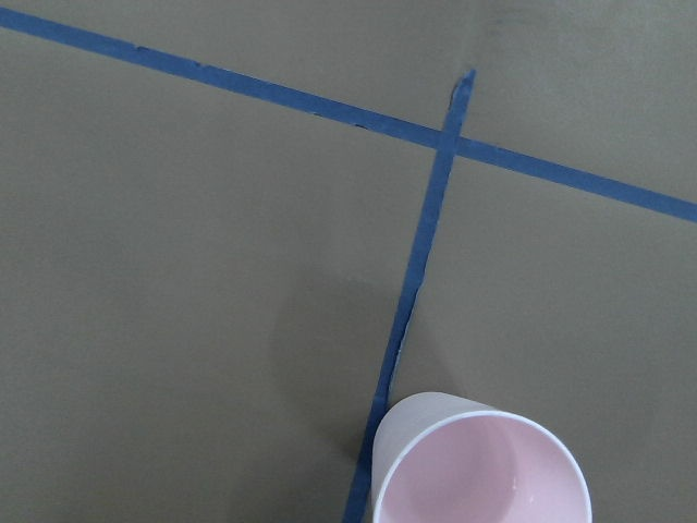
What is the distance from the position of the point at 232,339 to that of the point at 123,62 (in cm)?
15.0

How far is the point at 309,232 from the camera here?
25.8 cm

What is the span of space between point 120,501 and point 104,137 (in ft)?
0.59

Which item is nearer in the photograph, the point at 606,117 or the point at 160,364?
the point at 160,364

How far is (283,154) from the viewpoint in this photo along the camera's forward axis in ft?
0.85

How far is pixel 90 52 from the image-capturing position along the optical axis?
25.5 cm

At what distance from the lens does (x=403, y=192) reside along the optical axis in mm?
262

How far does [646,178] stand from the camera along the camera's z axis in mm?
272

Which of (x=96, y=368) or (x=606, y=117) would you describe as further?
(x=606, y=117)

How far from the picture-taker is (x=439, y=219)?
263 mm

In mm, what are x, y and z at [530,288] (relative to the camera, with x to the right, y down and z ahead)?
(95, 12, 264)

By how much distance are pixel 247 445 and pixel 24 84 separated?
0.693 feet

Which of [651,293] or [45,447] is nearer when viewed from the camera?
[45,447]

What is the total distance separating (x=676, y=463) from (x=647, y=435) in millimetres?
22

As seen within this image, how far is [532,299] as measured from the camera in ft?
0.87

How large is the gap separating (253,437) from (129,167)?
148mm

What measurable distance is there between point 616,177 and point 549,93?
58 mm

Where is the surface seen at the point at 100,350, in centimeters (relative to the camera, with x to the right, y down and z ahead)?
(-12.2, 4.2, 24.8)

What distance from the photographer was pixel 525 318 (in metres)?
0.26

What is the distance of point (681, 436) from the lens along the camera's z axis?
26.6 cm

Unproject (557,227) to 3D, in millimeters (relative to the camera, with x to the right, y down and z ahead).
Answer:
(110, -20, 267)
